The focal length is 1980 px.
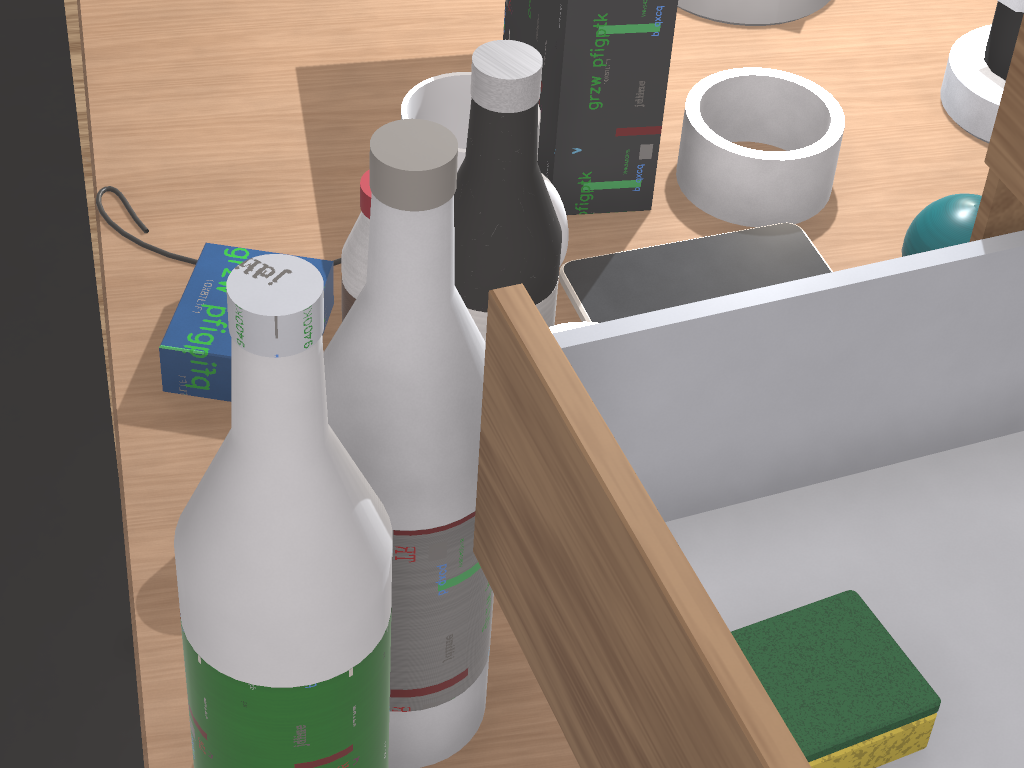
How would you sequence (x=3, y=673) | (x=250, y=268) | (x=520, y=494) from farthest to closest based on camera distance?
(x=3, y=673), (x=520, y=494), (x=250, y=268)

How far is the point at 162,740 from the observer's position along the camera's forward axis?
2.795 ft

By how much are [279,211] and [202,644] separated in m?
0.475

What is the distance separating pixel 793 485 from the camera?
0.772m

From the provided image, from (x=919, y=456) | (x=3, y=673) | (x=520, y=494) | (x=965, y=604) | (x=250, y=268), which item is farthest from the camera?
(x=3, y=673)

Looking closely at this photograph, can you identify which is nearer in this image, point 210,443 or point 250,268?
point 250,268

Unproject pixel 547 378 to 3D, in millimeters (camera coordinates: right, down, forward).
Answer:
(11, -2, 624)

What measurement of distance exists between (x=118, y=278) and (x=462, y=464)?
0.404 meters

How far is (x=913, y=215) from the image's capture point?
1.155 m

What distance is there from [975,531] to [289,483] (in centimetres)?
27.7

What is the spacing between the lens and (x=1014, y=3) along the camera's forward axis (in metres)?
1.155

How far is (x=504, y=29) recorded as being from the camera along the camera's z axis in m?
1.242

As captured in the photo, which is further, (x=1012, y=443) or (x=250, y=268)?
(x=1012, y=443)

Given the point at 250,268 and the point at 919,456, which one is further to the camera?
the point at 919,456

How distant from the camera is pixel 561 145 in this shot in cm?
110.1

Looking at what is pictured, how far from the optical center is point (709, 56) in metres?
1.266

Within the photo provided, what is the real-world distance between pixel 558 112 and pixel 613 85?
34mm

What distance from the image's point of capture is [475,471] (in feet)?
2.427

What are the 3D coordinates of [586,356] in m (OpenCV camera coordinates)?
(0.026, -0.009, 0.679)

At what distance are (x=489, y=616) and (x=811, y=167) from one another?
409 mm

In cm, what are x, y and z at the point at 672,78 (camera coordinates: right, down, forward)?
(10.1, -19.2, 124.5)

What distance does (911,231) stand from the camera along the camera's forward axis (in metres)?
1.069

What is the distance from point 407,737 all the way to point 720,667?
12.44 inches
